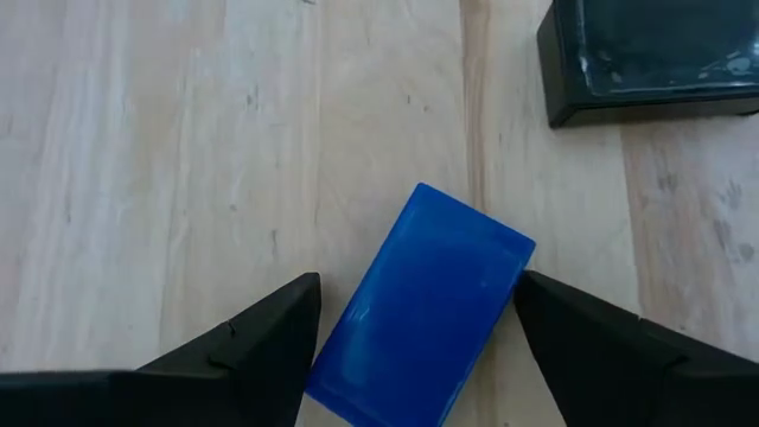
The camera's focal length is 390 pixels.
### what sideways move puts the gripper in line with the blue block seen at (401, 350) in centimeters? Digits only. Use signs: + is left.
+0.6

